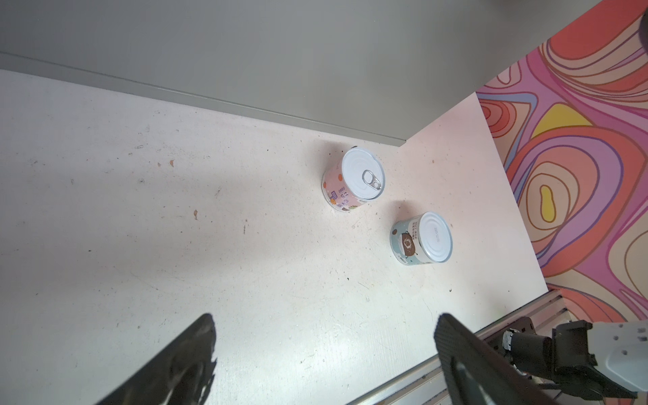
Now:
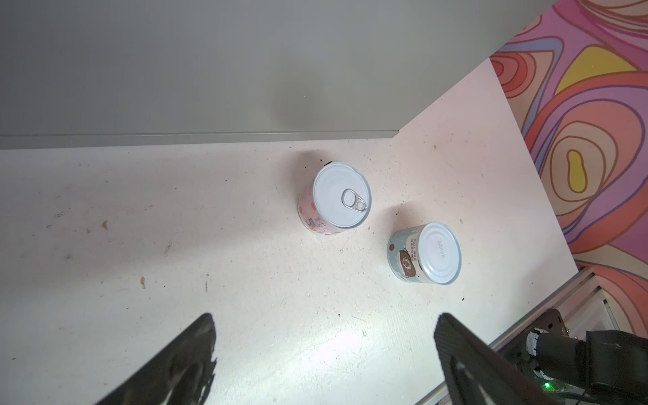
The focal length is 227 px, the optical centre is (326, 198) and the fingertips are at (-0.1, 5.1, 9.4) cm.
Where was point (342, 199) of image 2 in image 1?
[362, 177]
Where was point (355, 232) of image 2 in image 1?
[365, 214]
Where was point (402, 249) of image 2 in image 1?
[404, 232]
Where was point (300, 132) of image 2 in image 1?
[328, 124]
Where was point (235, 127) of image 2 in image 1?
[283, 108]
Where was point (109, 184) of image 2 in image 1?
[179, 132]
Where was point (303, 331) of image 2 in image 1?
[318, 285]
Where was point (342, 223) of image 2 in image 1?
[361, 195]
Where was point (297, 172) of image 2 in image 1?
[323, 157]
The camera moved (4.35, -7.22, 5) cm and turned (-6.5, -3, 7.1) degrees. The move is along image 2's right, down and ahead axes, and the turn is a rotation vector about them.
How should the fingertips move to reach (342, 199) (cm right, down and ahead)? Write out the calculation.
In image 1: (362, 177)
Lens distortion: small
Without the rotation = (362, 177) rotated by (6.5, 3, -7.1) degrees = (370, 145)
Parallax in y = 145 - 199 = -54 px
Pixels from centre = 145 - 198 = -53 px
Depth = (focal length · move down - pixels from centre · move ahead) / parallax = (227 · (-7.22) - (-53) · 5) / (-54) = (-1638.94 - (-265)) / (-54) = -1373.94 / (-54) = 25.4 cm
Right of the camera = (x - centre x) · depth / focal length = (342 - 326) · 25.4 / 227 = 1.8 cm
Down from the camera = (y - centre y) · depth / focal length = (199 - 198) · 25.4 / 227 = 0.1 cm
From the fingertips = (right, down, depth) - fingertips = (1.8, 0.1, 25.4) - (-0.1, 5.1, 9.4) = (1.9, -5.0, 16.0) cm
Is that point where the fingertips would close? no
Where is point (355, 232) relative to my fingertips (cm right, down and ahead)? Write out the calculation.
In image 1: (365, 214)
Lens distortion: small
Without the rotation = (365, 214) rotated by (6.5, 3, -7.1) degrees = (377, 183)
Parallax in y = 183 - 232 = -49 px
Pixels from centre = 183 - 198 = -15 px
Depth = (focal length · move down - pixels from centre · move ahead) / parallax = (227 · (-7.22) - (-15) · 5) / (-49) = (-1638.94 - (-75)) / (-49) = -1563.94 / (-49) = 31.9 cm
Right of the camera ≈ 4.1 cm
Down from the camera ≈ 4.5 cm
From the fingertips = (right, down, depth) - fingertips = (4.1, 4.5, 31.9) - (-0.1, 5.1, 9.4) = (4.2, -0.6, 22.5) cm
Is that point where the fingertips would close? no
